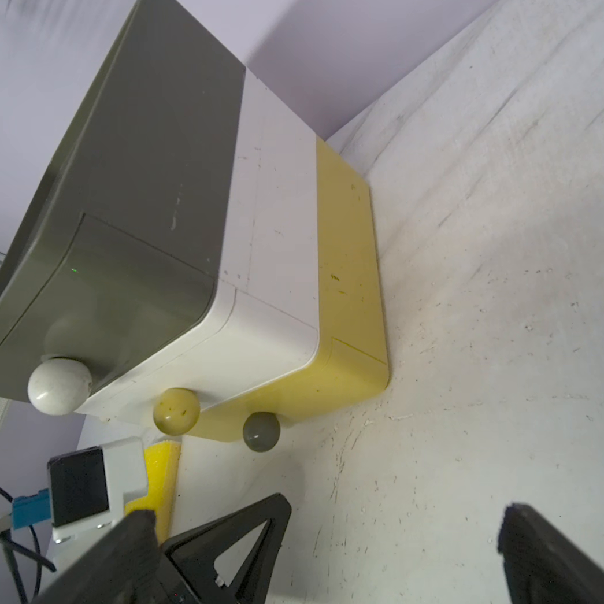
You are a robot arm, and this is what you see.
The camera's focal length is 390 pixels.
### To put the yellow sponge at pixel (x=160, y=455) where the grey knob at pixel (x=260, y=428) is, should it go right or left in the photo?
Right

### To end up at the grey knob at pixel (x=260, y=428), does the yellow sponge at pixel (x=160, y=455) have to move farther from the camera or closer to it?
Closer

